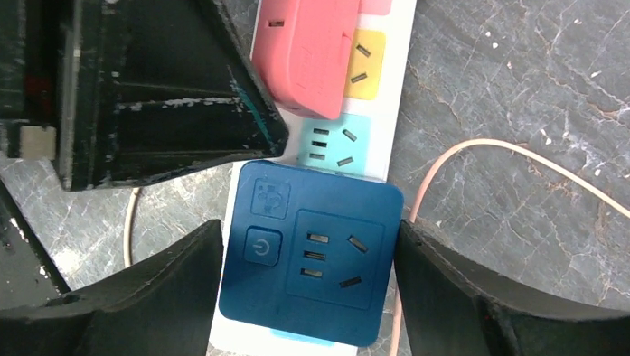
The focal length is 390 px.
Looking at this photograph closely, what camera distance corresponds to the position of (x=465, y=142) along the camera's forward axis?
0.22 meters

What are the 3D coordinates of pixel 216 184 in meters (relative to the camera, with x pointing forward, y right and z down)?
(0.231, -0.058, 0.004)

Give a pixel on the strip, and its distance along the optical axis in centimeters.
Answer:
[397,65], 19.2 centimeters

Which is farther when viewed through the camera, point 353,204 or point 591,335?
point 353,204

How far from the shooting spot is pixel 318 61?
0.516ft

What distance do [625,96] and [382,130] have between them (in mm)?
139

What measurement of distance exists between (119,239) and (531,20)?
0.27 m

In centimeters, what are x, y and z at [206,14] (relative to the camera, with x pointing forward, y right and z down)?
(11.0, -3.1, -4.6)

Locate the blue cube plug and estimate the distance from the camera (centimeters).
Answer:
(310, 254), 13.8 centimeters

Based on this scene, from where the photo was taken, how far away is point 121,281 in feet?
0.29

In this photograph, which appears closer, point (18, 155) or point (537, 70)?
point (18, 155)

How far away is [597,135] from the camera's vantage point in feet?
0.70

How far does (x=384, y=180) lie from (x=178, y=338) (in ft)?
0.41

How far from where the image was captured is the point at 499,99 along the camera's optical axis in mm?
218

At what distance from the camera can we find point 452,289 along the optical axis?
0.280ft

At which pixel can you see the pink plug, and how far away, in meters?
(310, 46), 0.151 meters

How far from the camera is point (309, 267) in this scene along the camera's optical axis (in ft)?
0.45

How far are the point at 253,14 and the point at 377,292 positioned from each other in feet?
0.56

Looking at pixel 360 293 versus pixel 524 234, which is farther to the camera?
pixel 524 234

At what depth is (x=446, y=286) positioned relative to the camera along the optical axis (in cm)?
9.0
